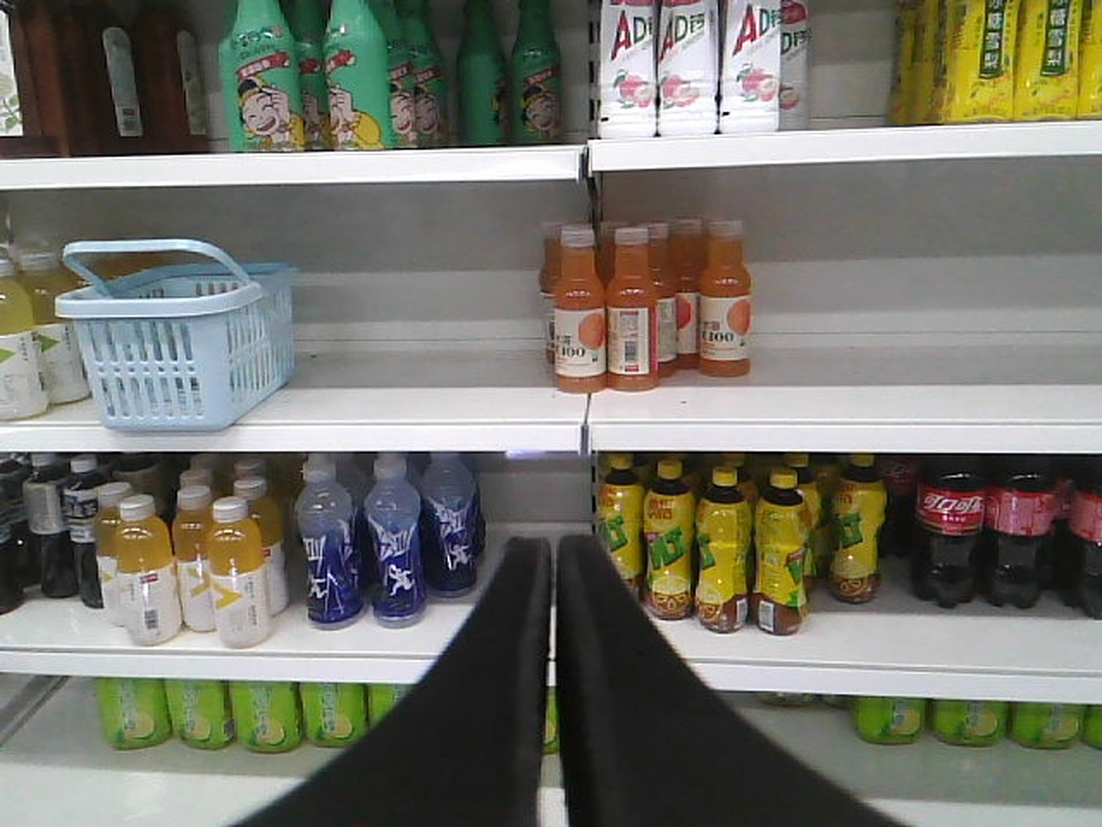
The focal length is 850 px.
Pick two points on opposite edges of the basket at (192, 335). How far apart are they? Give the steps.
Real size ≈ 25.2 cm
Edge pixels: (78, 335), (291, 335)
Apparent size = 291 - 78 = 213 px
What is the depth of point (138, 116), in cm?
114.7
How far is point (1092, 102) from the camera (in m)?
0.881
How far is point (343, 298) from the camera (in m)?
1.282
